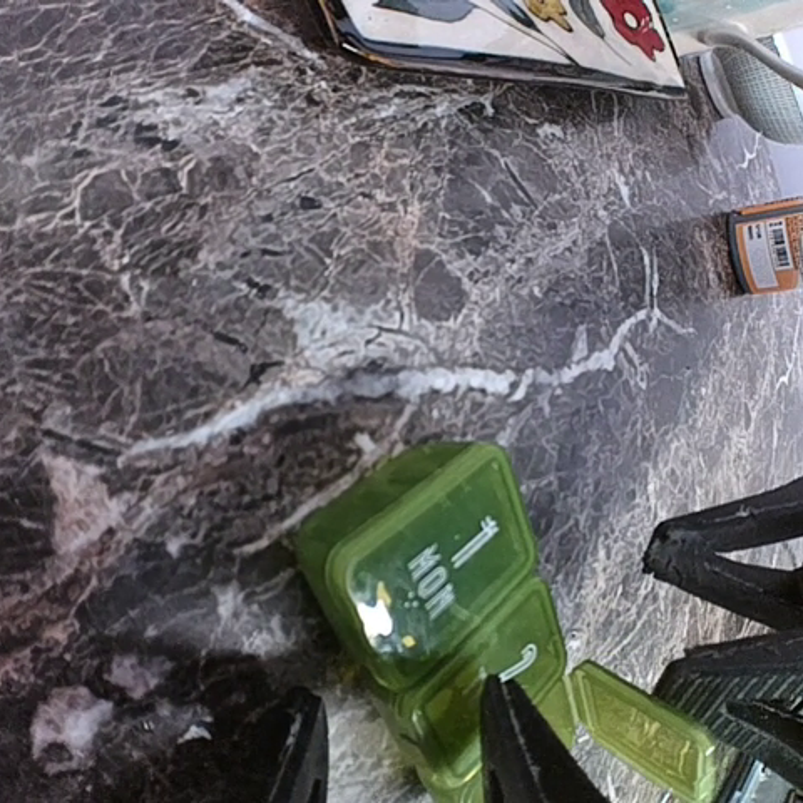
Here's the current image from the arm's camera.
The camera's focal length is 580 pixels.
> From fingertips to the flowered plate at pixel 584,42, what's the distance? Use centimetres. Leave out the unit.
19.3
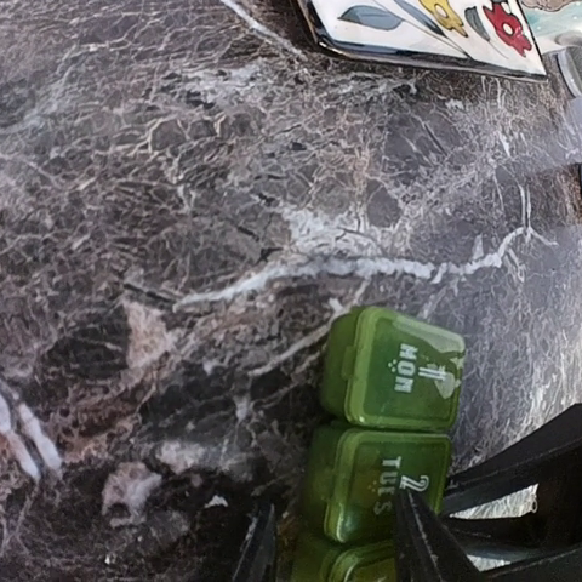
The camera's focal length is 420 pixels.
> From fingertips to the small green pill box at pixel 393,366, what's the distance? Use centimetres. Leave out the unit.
4.0
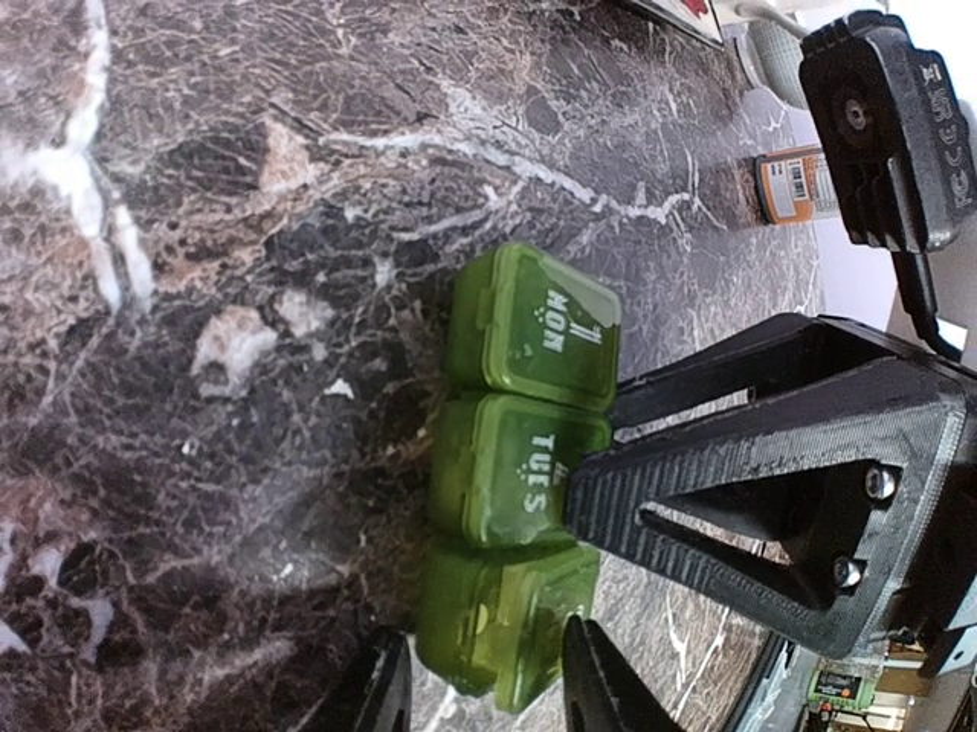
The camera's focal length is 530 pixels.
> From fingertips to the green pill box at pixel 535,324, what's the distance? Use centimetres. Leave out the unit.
6.3
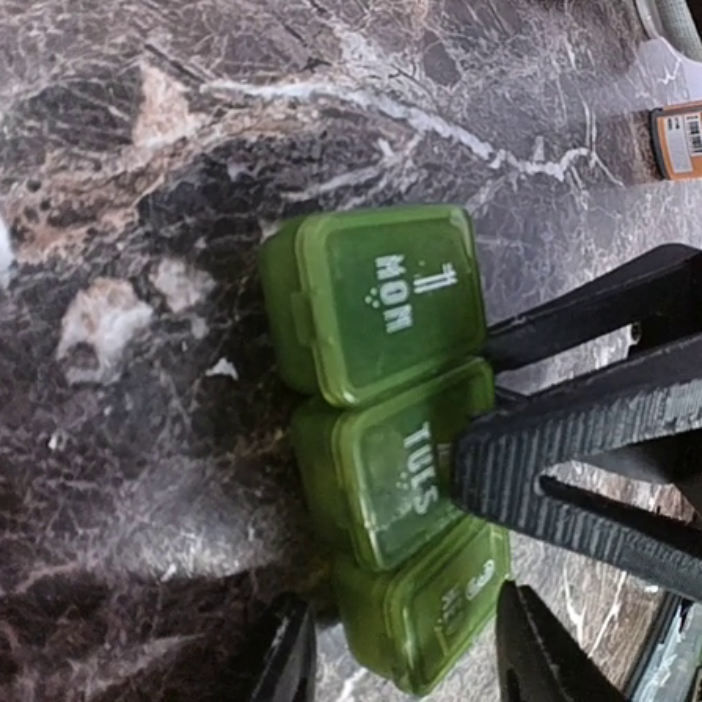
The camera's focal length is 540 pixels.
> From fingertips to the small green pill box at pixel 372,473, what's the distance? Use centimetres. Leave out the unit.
3.5
